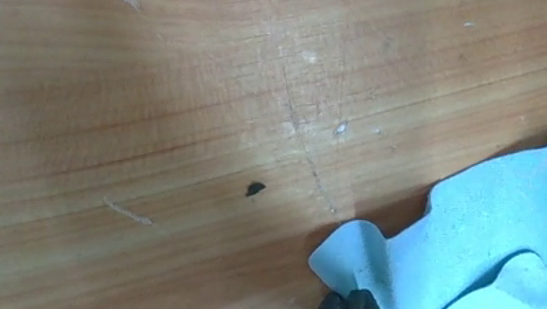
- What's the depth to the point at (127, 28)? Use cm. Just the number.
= 11.0
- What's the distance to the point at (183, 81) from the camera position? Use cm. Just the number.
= 11.6
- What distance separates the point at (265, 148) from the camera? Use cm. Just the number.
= 12.6
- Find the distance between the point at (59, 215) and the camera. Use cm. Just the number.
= 11.9
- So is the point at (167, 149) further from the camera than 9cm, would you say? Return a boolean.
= True
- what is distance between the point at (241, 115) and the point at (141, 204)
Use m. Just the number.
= 0.027
